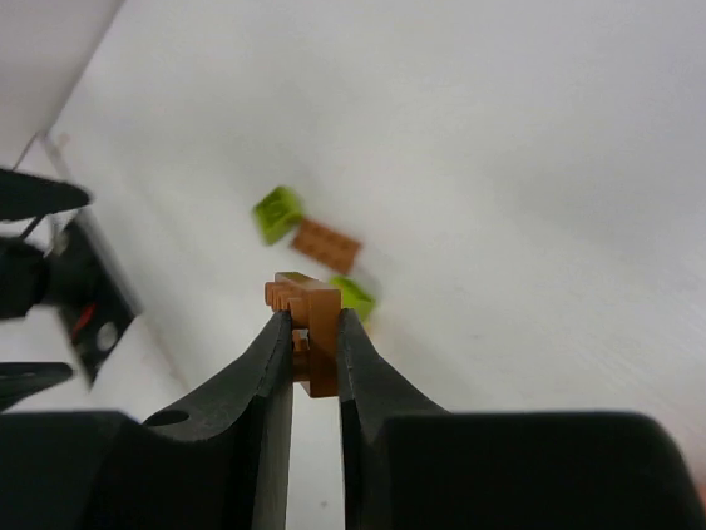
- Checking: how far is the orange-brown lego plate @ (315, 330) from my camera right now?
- Roughly 0.140 meters
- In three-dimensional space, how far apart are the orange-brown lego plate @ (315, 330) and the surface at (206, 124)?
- Roughly 0.454 meters
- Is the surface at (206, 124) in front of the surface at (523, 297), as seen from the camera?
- No
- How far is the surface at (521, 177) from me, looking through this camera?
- Roughly 0.349 meters
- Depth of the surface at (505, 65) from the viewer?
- Roughly 0.367 meters
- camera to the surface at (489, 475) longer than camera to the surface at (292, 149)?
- No
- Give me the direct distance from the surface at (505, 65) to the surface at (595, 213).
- Roughly 0.130 meters
